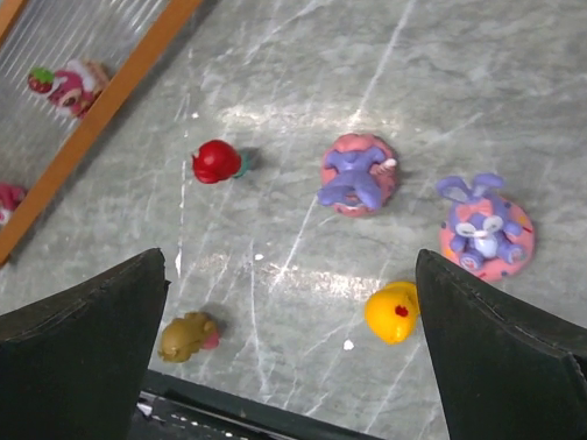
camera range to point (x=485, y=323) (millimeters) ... 91
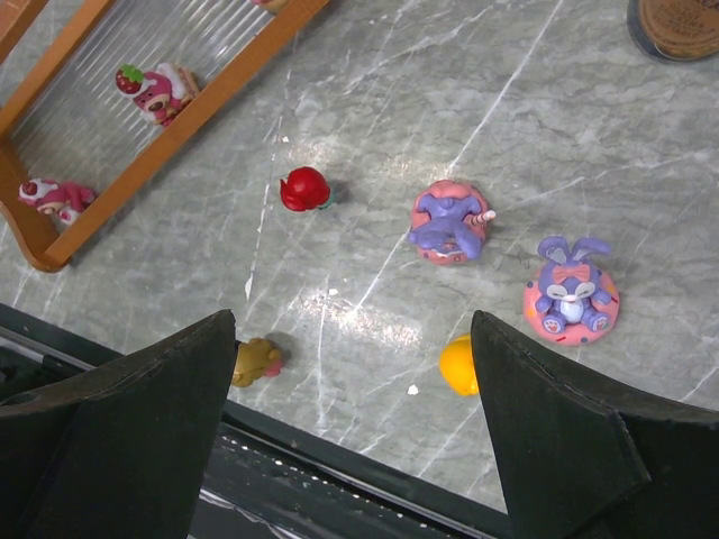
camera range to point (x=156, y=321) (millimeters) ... 459
